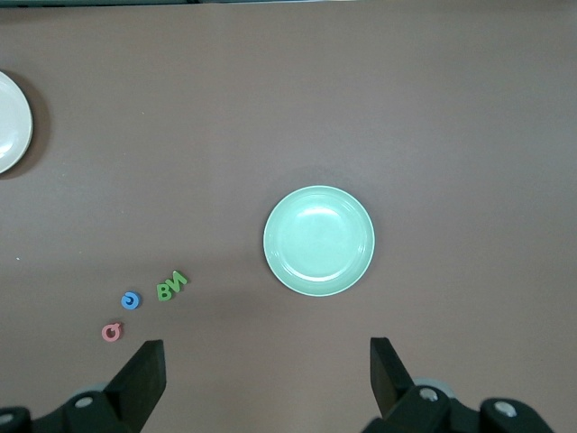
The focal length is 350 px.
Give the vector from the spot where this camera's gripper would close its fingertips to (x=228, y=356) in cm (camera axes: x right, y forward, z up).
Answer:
(-10.5, 48.8, -20.0)

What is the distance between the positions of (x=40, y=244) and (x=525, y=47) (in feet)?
3.175

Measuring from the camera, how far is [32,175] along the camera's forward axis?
2.079 feet

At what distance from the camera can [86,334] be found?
64.6 centimetres

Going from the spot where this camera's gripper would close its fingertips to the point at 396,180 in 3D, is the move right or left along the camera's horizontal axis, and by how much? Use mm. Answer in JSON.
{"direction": "right", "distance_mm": 206}

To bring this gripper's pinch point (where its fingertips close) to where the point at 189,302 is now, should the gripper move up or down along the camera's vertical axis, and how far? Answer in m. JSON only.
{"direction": "down", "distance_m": 0.098}

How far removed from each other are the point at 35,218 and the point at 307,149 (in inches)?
20.36

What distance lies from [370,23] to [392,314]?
540 mm

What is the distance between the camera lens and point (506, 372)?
661mm

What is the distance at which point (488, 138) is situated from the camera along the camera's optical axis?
2.114 feet

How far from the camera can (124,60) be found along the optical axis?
629 millimetres

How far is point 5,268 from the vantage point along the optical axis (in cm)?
63.9

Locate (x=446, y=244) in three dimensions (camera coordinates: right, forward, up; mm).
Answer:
(292, 650, -49)

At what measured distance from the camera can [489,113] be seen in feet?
2.109

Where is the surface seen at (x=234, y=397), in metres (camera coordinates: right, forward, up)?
(-0.105, 0.654, -0.339)

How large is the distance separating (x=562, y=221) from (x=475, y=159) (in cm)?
20.5

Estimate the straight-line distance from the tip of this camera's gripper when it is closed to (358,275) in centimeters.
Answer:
48.5

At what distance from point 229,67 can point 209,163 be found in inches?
7.05

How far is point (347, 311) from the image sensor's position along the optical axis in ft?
2.139

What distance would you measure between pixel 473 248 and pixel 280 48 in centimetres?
51.5

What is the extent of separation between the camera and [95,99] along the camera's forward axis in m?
0.630

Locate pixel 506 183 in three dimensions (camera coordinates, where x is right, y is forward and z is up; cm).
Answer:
(40.4, 64.8, 6.4)
